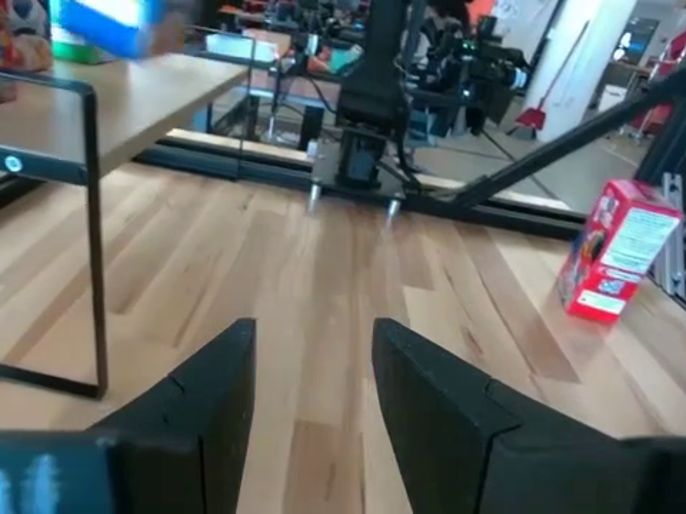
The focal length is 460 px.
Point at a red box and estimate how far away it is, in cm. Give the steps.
Location: (633, 220)
Opposite edges: (581, 316), (651, 187)
Apparent size = sqrt((651 - 581)^2 + (316 - 187)^2) = 147 px
Physical size ≈ 13.3 cm
Depth = focal length * physical size / apparent size = 460 * 13.3 / 147 = 41.6 cm
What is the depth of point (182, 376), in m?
0.074
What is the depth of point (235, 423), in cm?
7.7
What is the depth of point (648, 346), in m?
0.424
